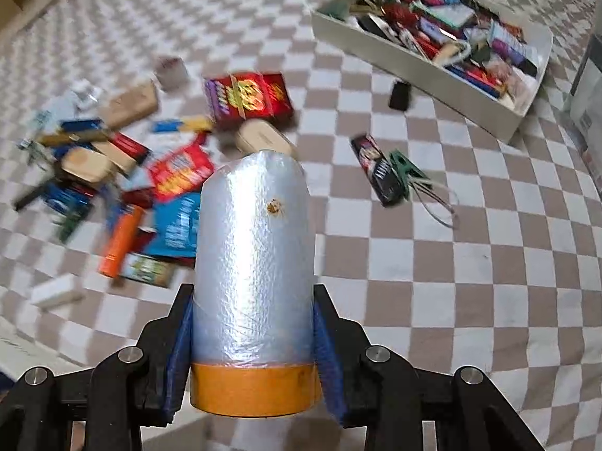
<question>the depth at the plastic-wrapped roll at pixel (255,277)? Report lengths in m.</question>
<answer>approximately 0.094 metres</answer>
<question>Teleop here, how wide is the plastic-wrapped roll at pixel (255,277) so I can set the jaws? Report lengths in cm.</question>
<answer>approximately 3.8 centimetres</answer>
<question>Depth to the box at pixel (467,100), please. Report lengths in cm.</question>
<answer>approximately 29.2 centimetres</answer>
